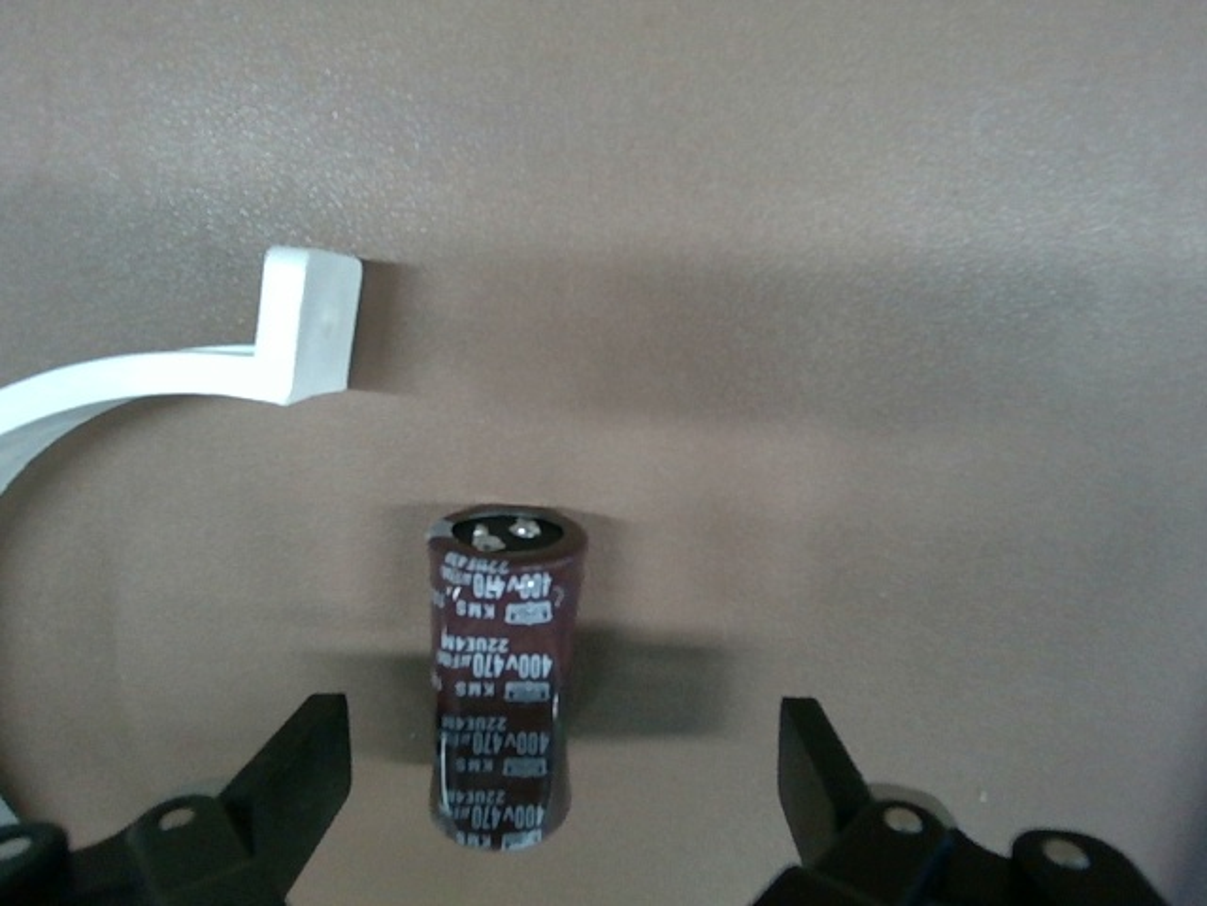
Check whether the width of the electrolytic capacitor at x=506, y=671 is under 1 cm. Answer yes or no. Answer: no
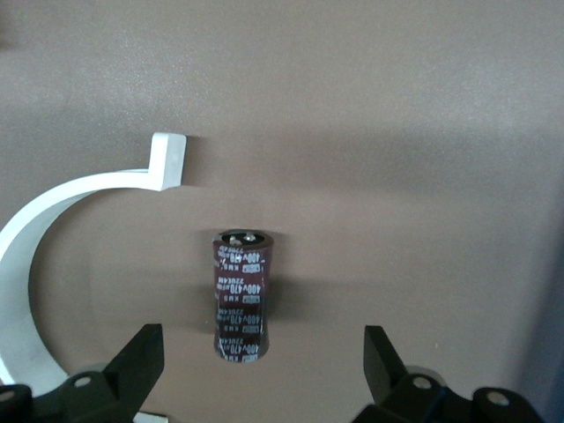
Check whether the width of the dark maroon electrolytic capacitor at x=240, y=295 is under 1 cm. Answer yes or no. Answer: no
